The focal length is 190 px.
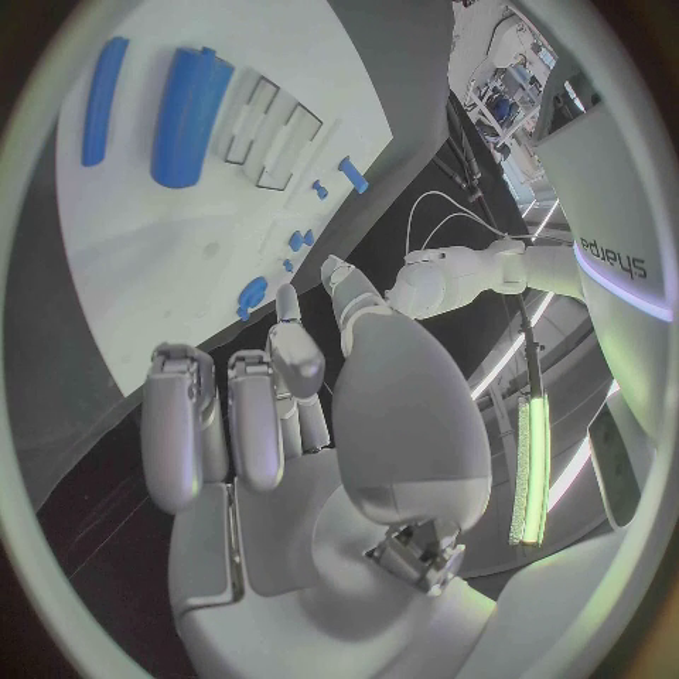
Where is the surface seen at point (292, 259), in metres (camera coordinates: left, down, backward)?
(0.078, -0.123, -0.355)

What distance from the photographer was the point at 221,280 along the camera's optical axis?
0.734 feet

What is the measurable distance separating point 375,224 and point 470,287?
45.4 centimetres

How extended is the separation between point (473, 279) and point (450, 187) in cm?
41.9

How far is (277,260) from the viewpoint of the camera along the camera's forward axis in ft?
1.034

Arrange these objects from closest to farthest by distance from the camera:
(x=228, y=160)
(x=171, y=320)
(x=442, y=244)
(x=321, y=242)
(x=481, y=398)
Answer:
(x=228, y=160) → (x=171, y=320) → (x=321, y=242) → (x=442, y=244) → (x=481, y=398)

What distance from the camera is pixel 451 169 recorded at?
521 millimetres

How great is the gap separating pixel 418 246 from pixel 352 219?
34.9cm

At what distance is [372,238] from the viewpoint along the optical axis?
715 mm

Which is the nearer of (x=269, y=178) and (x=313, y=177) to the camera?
(x=269, y=178)

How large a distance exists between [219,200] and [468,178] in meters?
0.784

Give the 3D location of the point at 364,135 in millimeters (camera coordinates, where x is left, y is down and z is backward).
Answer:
(-43, -221, -201)

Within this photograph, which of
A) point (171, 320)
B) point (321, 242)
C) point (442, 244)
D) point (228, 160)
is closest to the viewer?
point (228, 160)

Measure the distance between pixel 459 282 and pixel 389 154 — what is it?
0.813 feet

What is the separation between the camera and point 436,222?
616 mm

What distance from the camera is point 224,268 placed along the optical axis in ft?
0.690

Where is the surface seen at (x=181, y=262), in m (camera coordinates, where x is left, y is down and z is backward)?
(0.144, -0.058, -0.144)

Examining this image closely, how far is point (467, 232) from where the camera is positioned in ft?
2.011

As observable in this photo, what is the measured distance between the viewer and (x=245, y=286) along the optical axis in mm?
290

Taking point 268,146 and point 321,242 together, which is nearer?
point 268,146

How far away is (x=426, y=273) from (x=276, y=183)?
0.940 ft

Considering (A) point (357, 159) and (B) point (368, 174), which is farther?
(B) point (368, 174)

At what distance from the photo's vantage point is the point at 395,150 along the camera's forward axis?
300 millimetres
